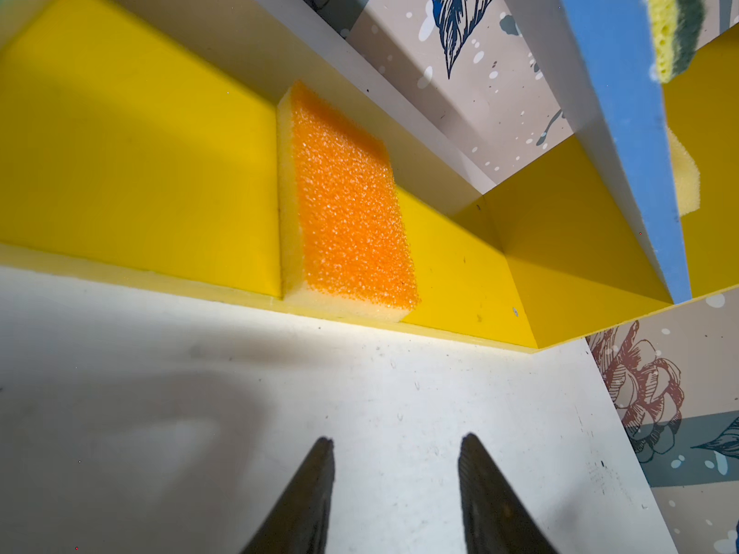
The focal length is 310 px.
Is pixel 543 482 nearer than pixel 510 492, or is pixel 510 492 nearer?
pixel 510 492

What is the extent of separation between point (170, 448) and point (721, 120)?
42.8cm

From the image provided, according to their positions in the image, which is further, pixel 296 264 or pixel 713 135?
pixel 713 135

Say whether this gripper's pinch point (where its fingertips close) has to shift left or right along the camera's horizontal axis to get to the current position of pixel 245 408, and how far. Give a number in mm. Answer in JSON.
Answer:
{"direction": "left", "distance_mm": 52}

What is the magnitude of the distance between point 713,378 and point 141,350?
718 millimetres

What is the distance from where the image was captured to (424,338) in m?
0.210

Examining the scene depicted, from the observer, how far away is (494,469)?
0.250 feet

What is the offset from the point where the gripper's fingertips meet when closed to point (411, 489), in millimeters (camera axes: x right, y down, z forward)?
(14, 49, 59)

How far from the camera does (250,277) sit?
0.421ft

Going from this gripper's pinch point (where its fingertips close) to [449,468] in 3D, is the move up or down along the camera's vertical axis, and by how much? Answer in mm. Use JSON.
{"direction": "down", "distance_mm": 54}

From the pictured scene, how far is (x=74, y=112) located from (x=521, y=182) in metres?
0.388

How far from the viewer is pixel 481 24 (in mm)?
370

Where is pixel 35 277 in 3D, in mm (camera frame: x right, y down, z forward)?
(-94, 0, 97)

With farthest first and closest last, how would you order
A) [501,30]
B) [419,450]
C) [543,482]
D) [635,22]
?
[501,30] > [543,482] > [419,450] > [635,22]

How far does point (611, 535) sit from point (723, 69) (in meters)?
0.417

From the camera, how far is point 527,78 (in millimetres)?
435

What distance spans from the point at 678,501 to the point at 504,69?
2.226 ft

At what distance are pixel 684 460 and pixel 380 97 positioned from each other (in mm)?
681

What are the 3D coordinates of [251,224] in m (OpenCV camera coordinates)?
(-0.050, -0.021, 0.139)

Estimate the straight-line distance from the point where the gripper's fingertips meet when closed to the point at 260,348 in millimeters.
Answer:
67

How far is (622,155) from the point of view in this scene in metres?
0.086

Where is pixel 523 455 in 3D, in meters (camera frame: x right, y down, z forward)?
(0.121, 0.130, 0.237)

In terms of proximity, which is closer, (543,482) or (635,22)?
(635,22)

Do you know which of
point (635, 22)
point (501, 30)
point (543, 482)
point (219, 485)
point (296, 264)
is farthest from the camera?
point (501, 30)

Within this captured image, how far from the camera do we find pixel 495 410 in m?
0.236

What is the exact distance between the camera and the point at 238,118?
0.157 meters

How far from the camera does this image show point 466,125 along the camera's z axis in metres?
0.482
